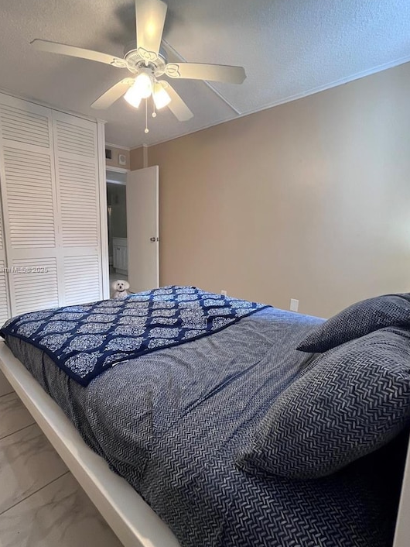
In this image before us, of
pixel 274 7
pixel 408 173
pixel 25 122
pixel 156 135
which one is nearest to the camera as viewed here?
pixel 274 7

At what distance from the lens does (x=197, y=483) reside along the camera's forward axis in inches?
25.9

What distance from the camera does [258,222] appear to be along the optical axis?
306 centimetres

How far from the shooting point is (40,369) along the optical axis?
1273 mm

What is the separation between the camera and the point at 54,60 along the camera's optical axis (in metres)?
2.03

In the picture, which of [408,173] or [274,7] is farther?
[408,173]

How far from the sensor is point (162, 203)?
402 centimetres

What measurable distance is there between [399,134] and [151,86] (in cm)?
197

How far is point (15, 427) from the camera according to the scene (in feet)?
5.04

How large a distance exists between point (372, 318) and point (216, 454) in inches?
28.7

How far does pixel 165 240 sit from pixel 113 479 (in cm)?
342

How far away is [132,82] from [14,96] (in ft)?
5.63

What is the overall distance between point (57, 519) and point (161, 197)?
12.0 ft

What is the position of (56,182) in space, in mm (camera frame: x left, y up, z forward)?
(1697, 1041, 2981)

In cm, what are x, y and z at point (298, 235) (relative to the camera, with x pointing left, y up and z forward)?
(-96, 39, 281)

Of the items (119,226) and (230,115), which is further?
(119,226)

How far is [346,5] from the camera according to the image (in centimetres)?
160

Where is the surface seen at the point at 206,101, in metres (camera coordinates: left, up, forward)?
(0.00, 1.74, 2.71)

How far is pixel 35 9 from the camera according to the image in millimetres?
1558

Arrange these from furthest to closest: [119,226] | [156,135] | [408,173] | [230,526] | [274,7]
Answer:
[119,226] > [156,135] > [408,173] > [274,7] > [230,526]

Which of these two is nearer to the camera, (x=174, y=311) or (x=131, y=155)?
(x=174, y=311)

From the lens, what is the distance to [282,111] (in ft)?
9.05

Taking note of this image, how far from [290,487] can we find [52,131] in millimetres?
3580
